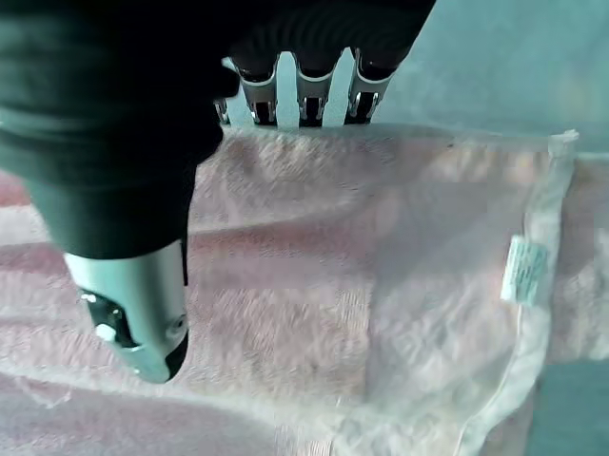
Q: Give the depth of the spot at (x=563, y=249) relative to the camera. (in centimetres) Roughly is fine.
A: 13 centimetres
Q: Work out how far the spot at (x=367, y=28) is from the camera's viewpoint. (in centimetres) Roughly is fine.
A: 6 centimetres
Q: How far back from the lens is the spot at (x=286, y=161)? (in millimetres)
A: 123 millimetres
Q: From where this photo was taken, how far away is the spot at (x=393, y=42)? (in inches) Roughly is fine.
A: 3 inches
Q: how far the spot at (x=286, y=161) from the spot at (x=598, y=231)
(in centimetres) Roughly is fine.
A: 14 centimetres
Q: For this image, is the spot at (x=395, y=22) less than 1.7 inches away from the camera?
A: No
